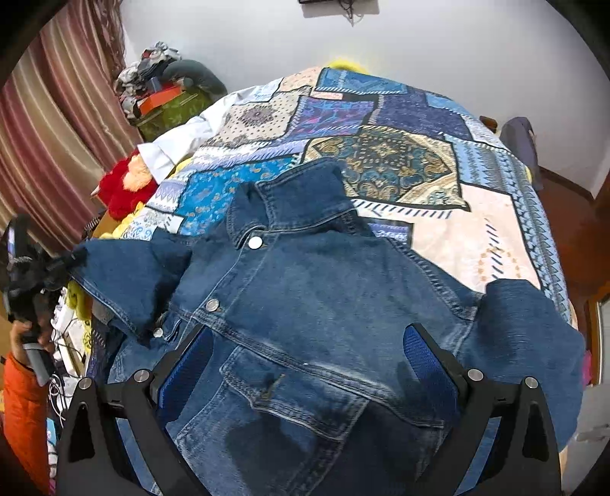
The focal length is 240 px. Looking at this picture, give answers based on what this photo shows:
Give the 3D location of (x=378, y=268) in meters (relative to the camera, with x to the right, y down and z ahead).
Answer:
(0.069, 0.011, 0.221)

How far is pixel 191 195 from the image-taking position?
1.399ft

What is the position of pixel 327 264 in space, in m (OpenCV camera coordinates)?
(0.020, 0.007, 0.244)

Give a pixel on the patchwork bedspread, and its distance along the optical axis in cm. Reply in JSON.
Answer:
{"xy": [381, 126], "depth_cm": 35.4}

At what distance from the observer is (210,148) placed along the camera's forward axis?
0.516 metres

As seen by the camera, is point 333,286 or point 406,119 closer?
point 333,286

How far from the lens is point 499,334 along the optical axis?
0.114m

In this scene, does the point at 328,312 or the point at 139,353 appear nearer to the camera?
the point at 328,312

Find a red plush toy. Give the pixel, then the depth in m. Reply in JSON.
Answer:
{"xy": [122, 187], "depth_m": 0.503}

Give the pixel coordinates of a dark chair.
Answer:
(519, 141)

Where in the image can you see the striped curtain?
(50,126)

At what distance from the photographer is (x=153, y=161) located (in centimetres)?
54.8

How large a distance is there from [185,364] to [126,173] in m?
0.735

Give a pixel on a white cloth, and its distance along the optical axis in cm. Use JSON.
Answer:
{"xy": [183, 141], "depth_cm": 58.3}

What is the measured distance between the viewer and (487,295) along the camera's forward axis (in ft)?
0.464

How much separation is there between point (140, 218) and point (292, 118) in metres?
0.430

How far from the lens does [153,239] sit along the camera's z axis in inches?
14.22

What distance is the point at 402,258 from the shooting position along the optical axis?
0.215 meters

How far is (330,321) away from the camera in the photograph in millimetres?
199

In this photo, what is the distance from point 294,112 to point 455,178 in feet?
1.427

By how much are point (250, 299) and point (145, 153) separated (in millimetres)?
640

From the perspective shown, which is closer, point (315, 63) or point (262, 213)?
point (262, 213)

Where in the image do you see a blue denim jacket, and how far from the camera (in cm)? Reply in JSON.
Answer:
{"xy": [305, 305], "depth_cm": 21.7}
